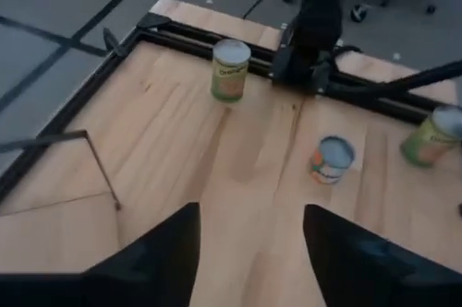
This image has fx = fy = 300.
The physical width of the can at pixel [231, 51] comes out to 6 cm.
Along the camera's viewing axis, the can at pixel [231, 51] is 54 cm out.
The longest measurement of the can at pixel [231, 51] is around 11 cm.
